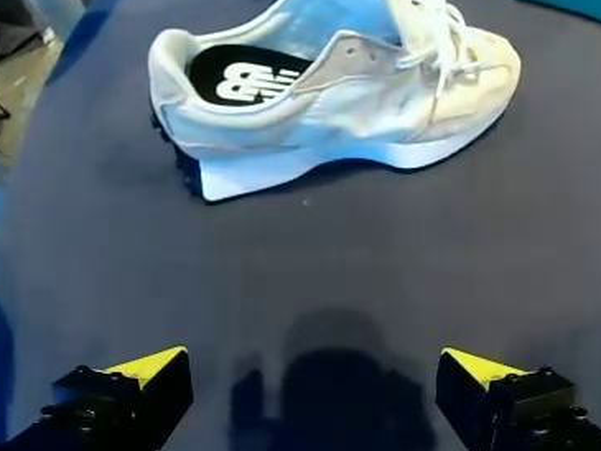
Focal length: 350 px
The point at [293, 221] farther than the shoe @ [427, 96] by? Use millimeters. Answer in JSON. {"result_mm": 44}
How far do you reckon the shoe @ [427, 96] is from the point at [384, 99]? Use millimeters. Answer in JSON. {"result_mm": 33}
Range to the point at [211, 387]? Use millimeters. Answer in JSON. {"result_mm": 217}
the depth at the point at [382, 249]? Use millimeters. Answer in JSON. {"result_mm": 237}
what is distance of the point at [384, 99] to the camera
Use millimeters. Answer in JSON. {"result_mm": 203}
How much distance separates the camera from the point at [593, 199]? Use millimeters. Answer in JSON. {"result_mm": 229}
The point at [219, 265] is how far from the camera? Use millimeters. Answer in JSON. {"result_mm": 246}
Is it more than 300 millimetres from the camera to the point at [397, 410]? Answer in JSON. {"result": false}
